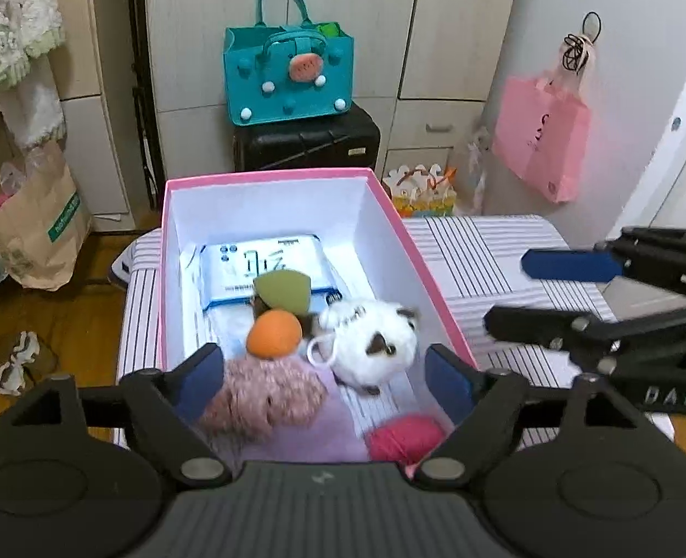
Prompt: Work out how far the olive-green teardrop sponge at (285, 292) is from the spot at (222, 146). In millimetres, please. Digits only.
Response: 852

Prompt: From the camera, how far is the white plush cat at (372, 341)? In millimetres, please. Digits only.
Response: 309

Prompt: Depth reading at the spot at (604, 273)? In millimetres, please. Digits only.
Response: 178

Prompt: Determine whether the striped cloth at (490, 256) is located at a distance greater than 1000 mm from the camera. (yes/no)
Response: No

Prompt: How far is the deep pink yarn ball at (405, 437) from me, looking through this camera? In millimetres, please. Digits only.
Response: 281

